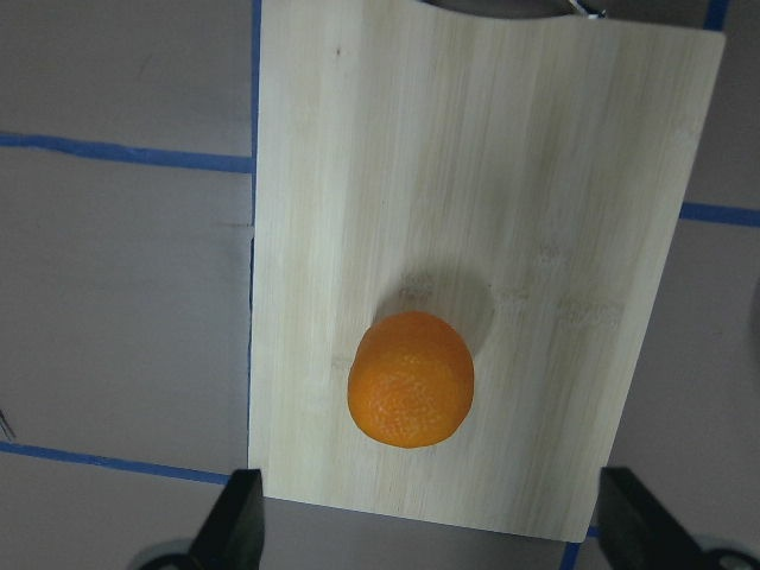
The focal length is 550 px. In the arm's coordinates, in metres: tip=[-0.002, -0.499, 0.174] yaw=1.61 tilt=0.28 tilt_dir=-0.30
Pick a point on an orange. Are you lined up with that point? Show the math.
Orange: pixel (411, 377)
Spot straight below the gripper: (431, 284)
Error right in the picture: about -0.008 m
Error up in the picture: about -0.024 m
Picture right, in the arm's axes = (cos(yaw), sin(yaw)) = (cos(1.61), sin(1.61)) = (-0.039, 0.999)
Picture up, in the arm's axes = (-sin(yaw), cos(yaw)) = (-0.999, -0.039)
Move = error right * picture right + error up * picture up = -0.008 * (-0.039, 0.999) + (-0.024) * (-0.999, -0.039) = (0.024, -0.007) m
Goal = tip + move = (-0.002, -0.499) + (0.024, -0.007) = (0.022, -0.506) m
Length of the move = sqrt(0.024^2 + (-0.007)^2) = 0.025 m
Lined up (within 0.02 m)? 0.025 >= 0.02, so no
